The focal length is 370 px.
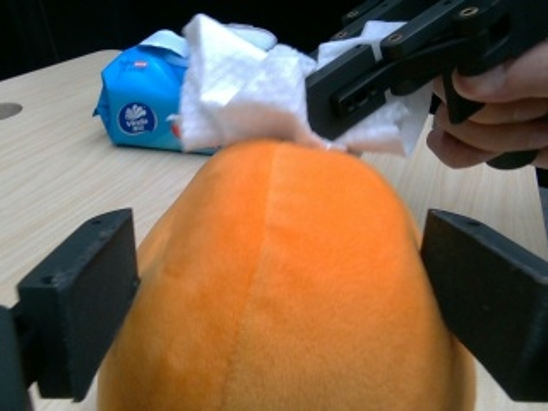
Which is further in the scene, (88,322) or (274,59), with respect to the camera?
(274,59)

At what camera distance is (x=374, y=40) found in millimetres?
134

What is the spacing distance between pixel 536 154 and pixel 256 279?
0.187 m

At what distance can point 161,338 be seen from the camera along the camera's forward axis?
0.077m

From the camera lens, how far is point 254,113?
0.120 meters

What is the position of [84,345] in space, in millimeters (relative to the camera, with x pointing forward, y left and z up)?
(65, 35, -26)

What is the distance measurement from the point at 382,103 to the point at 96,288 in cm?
11.2

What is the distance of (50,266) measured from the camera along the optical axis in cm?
6.4

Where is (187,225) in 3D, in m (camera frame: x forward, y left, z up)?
(0.092, 0.022, -0.005)

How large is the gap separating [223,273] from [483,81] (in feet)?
0.387

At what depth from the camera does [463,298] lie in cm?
8.5

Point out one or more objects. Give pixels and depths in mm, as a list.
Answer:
- wipe (242, 84): 124 mm
- ball (285, 283): 77 mm

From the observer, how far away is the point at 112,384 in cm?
8.2

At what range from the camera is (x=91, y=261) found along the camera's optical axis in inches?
2.67

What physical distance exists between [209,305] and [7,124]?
398mm

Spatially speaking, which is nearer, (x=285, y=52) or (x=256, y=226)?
(x=256, y=226)

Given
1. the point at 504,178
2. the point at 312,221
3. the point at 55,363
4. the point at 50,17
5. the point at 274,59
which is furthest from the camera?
the point at 50,17

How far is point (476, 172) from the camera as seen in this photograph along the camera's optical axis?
0.342m
